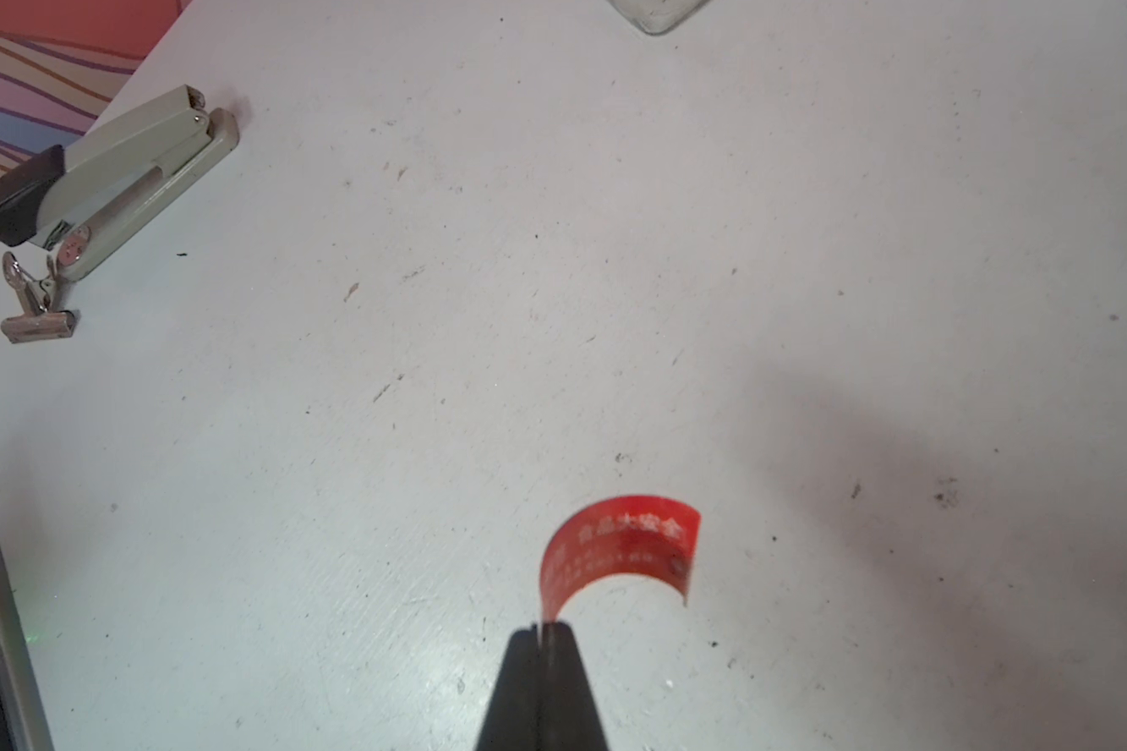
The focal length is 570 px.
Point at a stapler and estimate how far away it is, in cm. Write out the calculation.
Pixel: (87, 191)
Edge pixels: (23, 243), (198, 91)
Size in pixels = sqrt((198 - 23)^2 + (243 - 91)^2) = 232 px
Actual size ≈ 13.8 cm
Distance = focal length * actual size / size in pixels = 570 * 13.8 / 232 = 33.9 cm
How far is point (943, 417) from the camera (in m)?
0.175
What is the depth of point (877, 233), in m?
0.200
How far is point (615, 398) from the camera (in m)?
0.215
